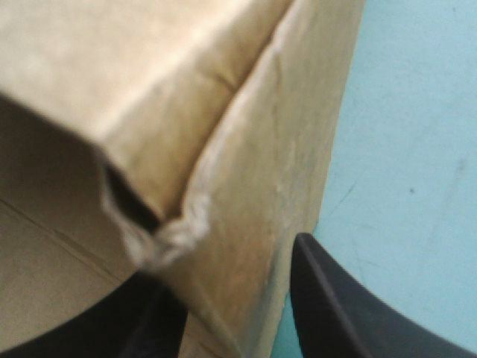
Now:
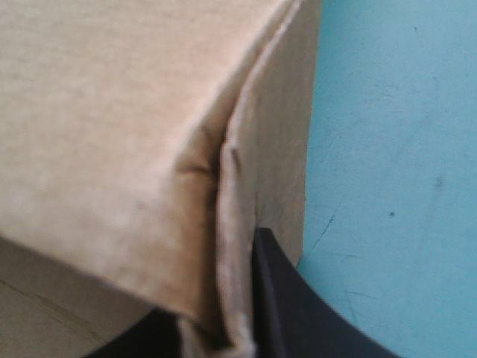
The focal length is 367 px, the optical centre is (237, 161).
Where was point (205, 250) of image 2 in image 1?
moved
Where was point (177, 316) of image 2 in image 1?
on the gripper
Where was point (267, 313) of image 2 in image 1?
on the gripper
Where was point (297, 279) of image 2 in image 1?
on the gripper
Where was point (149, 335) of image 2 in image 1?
on the gripper
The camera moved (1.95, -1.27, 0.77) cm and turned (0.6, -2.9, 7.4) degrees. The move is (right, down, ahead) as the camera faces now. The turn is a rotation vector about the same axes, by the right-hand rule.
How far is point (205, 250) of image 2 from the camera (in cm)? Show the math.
In image 1: it moved, so can't triangulate
Depth by eye ≈ 7.6 cm
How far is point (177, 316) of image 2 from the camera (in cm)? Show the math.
In image 1: it moves with the camera, so can't triangulate
Depth by eye ≈ 7.2 cm
